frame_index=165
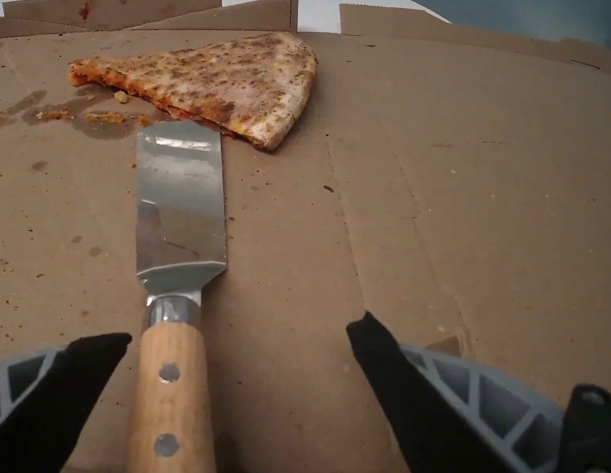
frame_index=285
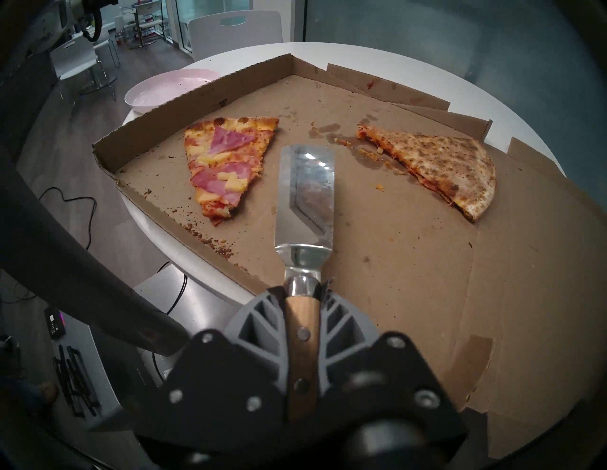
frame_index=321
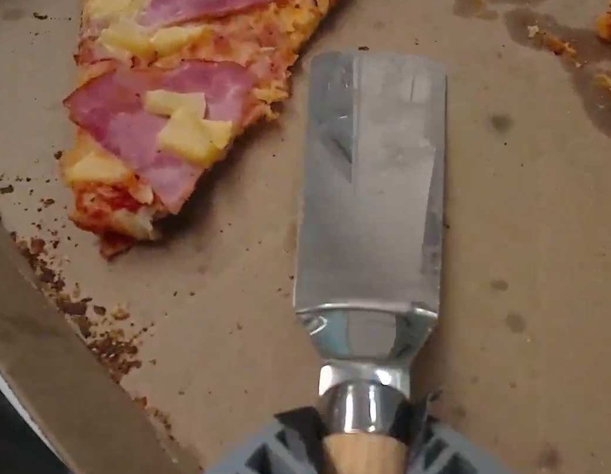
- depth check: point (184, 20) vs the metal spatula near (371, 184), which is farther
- Point (184, 20)
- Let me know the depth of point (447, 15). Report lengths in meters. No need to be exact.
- 0.26 metres
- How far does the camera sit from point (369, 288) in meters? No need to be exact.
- 0.13 metres
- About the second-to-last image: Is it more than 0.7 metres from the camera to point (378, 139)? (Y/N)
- N
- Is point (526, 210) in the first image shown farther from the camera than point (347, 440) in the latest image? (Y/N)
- Y
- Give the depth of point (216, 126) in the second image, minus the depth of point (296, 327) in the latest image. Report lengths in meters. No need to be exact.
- 0.13 metres
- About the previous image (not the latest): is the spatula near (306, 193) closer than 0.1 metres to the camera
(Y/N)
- N
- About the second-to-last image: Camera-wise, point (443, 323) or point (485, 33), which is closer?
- Point (443, 323)
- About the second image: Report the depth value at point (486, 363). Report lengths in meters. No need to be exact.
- 0.11 metres
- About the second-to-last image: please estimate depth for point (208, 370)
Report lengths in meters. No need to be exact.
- 0.06 metres
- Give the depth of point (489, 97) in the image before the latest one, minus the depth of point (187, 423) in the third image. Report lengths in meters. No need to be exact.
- 0.38 metres
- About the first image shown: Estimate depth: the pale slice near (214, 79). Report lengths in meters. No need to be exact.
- 0.27 metres
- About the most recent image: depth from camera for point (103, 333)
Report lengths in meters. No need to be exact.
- 0.17 metres
